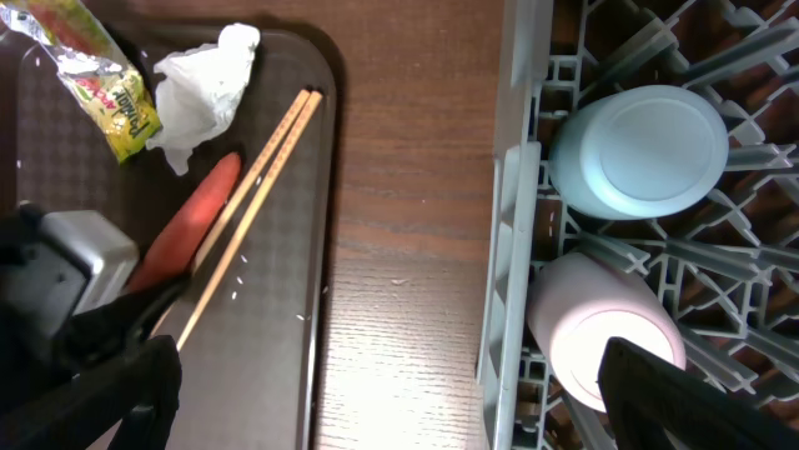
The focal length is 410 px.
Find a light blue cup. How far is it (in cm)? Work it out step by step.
Location: (642, 145)
Edges: (626, 91), (651, 216)
Size in the image = sqrt((651 - 626)^2 + (216 - 91)^2) = 127 px
True size: about 5.5 cm
Depth = focal length * true size / size in the image = 410 * 5.5 / 127 = 17.8 cm
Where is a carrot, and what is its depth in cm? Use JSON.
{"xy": [170, 254], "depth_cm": 29.9}
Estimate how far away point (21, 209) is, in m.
0.198
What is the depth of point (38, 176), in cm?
34.5
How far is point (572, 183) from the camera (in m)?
0.207
